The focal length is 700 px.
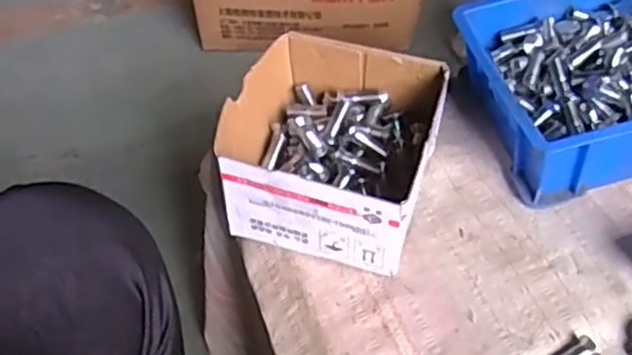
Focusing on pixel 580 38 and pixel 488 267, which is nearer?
pixel 488 267

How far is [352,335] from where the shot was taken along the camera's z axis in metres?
0.465

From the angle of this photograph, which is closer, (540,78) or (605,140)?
(605,140)

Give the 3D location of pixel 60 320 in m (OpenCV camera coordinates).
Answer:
(-0.133, 0.075, 0.374)

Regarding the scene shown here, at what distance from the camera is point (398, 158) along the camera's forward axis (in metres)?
0.521

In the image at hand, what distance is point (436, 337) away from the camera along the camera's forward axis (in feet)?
1.521

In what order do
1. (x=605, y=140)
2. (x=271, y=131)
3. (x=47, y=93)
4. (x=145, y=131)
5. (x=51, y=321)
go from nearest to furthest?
1. (x=51, y=321)
2. (x=605, y=140)
3. (x=271, y=131)
4. (x=145, y=131)
5. (x=47, y=93)

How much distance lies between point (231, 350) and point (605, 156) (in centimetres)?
42.0

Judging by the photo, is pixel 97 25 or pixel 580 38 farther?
pixel 97 25

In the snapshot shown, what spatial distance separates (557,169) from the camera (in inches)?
19.91

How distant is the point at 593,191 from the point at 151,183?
635 mm

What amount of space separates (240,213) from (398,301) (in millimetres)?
127

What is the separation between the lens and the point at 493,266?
49.9cm

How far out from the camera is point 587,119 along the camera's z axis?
20.91 inches

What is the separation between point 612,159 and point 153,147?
26.88 inches

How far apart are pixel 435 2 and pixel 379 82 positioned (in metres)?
0.761

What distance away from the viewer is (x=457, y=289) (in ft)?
1.603

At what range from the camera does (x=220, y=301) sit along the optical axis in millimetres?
683

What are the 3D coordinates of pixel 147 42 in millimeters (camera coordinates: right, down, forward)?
(-292, -233, 1240)

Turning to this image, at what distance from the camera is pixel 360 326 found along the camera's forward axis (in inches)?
18.51

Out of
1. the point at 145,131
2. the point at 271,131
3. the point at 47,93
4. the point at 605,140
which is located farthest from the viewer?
the point at 47,93

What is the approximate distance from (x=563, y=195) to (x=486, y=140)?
0.084m

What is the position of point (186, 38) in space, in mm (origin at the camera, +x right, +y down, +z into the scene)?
(-218, -235, 1206)
